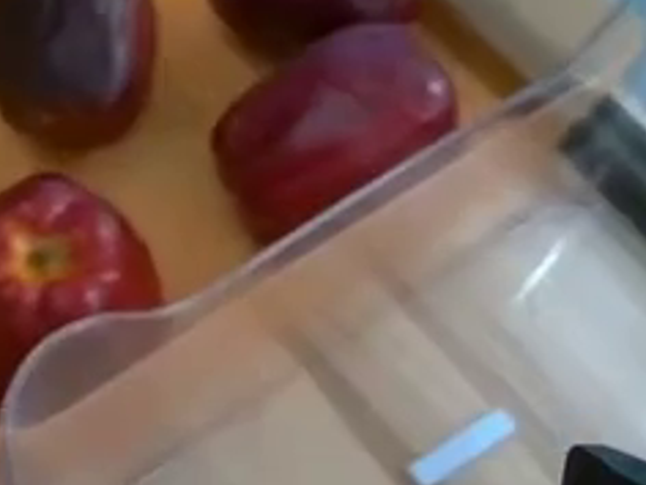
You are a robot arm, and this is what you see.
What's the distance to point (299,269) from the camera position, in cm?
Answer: 26.1
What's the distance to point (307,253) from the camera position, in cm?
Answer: 25.5
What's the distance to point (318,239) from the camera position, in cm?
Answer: 25.4
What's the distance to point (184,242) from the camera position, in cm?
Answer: 32.4
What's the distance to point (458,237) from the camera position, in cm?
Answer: 34.4
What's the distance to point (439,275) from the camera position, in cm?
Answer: 33.7
